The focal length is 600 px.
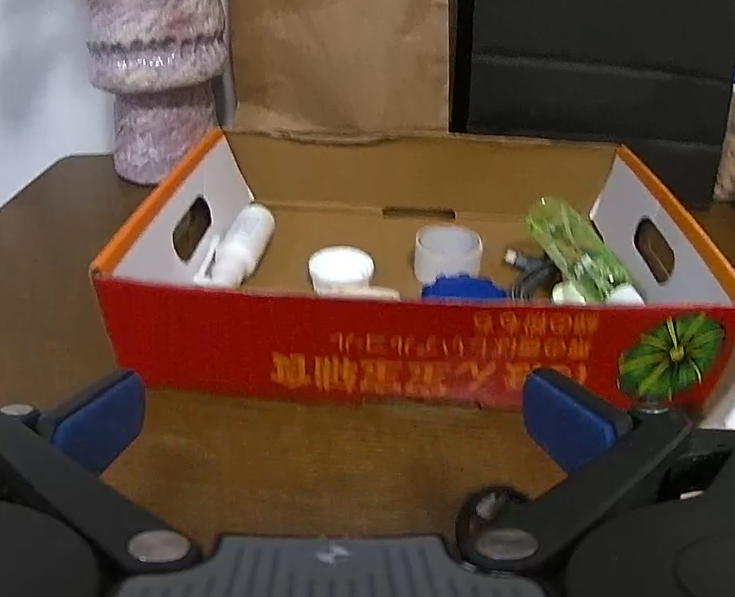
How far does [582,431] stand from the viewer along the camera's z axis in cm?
11.0

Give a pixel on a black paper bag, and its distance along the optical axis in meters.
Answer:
[597,7], 0.424 meters

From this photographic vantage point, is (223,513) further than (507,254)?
No

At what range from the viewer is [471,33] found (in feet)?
1.475

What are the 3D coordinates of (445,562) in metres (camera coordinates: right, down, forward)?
(0.009, 0.030, 0.062)

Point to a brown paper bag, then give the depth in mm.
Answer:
(339, 15), 479 mm

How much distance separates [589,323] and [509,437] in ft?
0.223

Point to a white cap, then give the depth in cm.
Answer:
[340, 267], 37.6 cm

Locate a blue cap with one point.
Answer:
(454, 289)

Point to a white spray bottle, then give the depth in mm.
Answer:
[243,242], 384 mm

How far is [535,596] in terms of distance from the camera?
55 mm

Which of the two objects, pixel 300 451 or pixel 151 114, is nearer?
pixel 300 451

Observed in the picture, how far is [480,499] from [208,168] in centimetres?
29.6

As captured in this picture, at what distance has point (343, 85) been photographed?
50.6 cm

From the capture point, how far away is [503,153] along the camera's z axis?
44.7 centimetres

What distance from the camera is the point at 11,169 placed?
644mm

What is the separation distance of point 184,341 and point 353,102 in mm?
313

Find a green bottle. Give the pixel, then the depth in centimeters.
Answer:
(577, 246), 35.1 centimeters

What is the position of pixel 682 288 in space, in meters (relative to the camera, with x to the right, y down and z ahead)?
(0.189, -0.002, 0.322)

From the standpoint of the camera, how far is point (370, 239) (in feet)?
1.461

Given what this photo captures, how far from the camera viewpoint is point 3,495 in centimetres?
8.1

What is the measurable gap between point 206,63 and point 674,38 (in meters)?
0.415

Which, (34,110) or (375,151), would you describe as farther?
(34,110)
